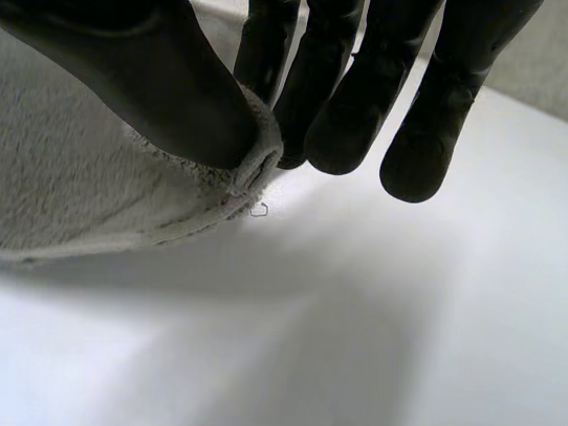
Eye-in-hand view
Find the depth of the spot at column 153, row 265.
That's 18.0 centimeters.
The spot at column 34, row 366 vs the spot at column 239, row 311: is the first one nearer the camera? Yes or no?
yes
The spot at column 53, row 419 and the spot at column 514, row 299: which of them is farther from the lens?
Farther: the spot at column 514, row 299
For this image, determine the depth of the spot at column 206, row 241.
Maybe 19.8 centimeters.
